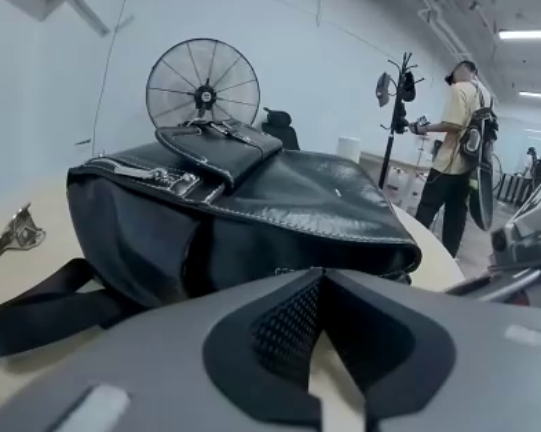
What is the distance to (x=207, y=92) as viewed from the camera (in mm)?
1270

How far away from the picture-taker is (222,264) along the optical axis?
142 millimetres

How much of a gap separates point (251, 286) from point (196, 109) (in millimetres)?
1528

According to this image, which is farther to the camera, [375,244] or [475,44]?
[475,44]

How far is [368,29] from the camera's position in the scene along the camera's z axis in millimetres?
1634

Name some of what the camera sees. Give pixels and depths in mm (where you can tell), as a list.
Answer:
- standing fan (203, 85): 1238 mm
- person (459, 154)
- bag (247, 215): 128 mm

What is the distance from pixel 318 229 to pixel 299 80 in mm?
2042

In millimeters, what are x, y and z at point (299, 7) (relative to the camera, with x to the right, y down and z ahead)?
(165, -1966, 1349)

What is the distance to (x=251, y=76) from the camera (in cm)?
130.9

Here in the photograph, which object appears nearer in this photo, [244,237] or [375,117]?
[244,237]

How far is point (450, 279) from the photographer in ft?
0.79

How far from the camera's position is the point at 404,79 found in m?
1.23

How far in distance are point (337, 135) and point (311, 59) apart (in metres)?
0.87

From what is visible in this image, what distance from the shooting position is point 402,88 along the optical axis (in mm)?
1266

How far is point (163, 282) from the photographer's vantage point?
139 mm

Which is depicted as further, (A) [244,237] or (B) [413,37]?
(B) [413,37]

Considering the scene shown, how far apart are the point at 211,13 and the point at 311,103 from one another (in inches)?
49.13

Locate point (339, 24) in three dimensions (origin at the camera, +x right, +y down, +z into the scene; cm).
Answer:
(64.3, -203.7, 152.3)
